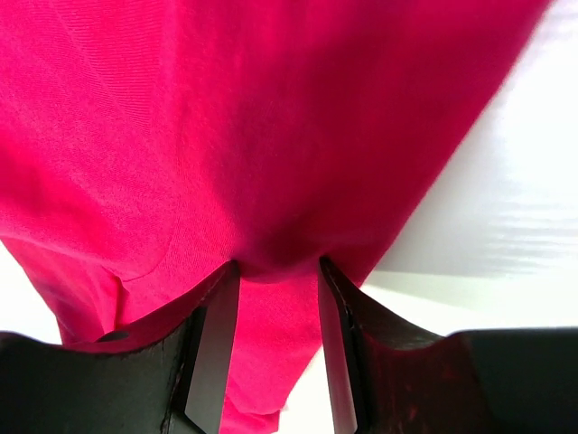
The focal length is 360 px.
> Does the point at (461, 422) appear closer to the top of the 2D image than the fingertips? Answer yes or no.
no
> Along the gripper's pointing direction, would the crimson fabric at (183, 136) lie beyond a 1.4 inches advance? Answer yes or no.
no
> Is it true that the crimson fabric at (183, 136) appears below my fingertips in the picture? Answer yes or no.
no
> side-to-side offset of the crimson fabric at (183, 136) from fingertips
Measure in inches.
left by 1.2
